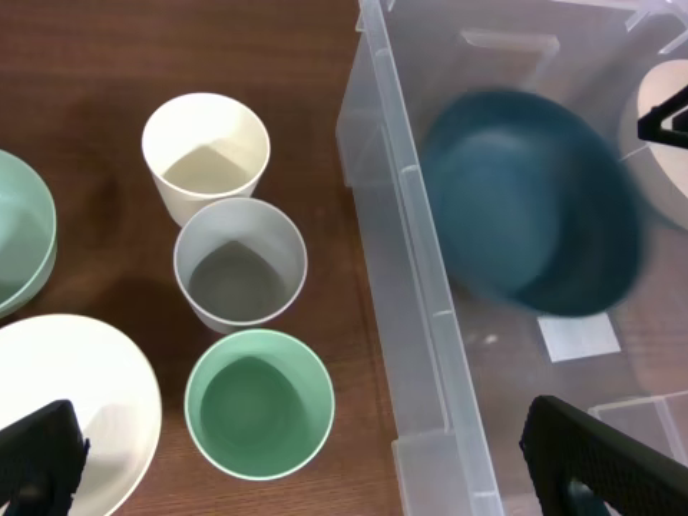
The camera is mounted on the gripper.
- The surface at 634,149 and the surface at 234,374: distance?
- ~37.3cm
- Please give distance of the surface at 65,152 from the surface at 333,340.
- ~25.1cm
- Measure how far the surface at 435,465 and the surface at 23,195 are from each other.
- ~31.9cm
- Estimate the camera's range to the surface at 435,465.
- ~27.0cm
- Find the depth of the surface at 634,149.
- ~40.8cm
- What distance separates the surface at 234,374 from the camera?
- ~31.2cm
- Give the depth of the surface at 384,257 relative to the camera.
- ~33.0cm
